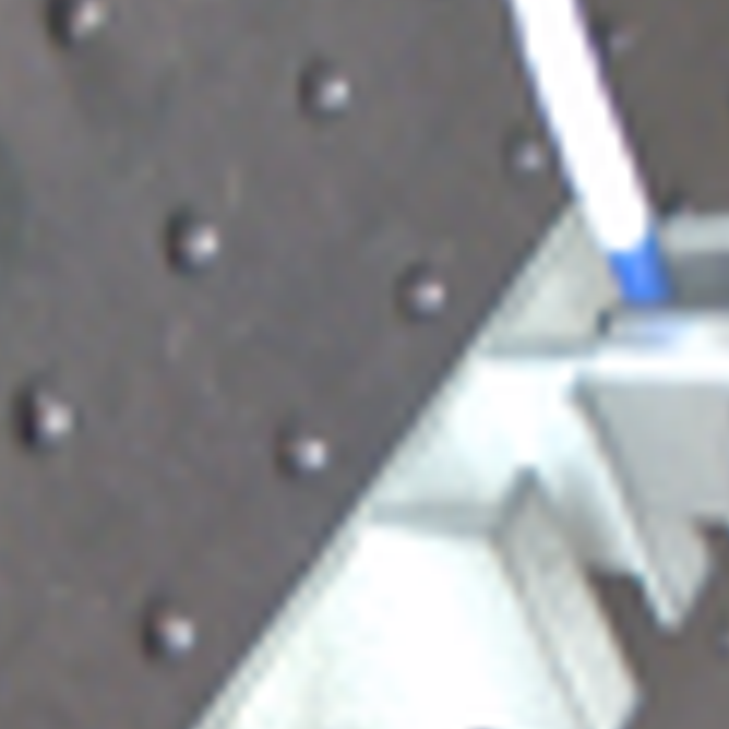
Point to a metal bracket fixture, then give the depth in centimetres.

436,627, 15.7 cm

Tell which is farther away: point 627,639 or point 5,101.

point 627,639

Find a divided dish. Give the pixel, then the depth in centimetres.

divided dish not found

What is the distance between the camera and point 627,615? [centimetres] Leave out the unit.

18.9

